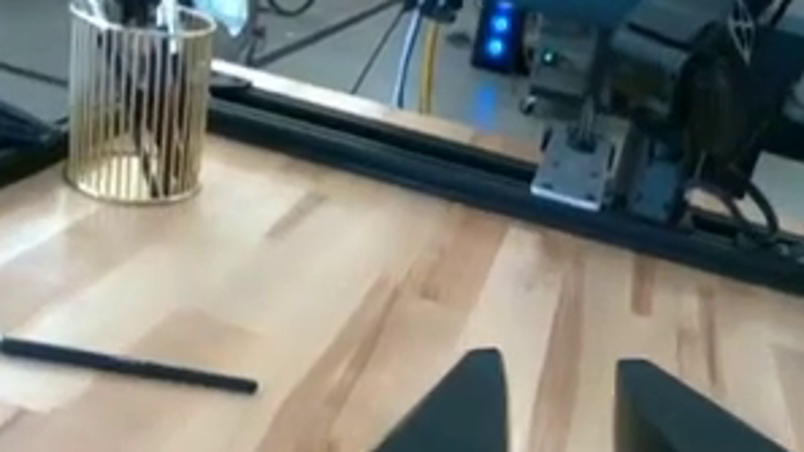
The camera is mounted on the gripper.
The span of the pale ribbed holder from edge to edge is 2.9 inches.
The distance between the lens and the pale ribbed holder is 19.2 inches.
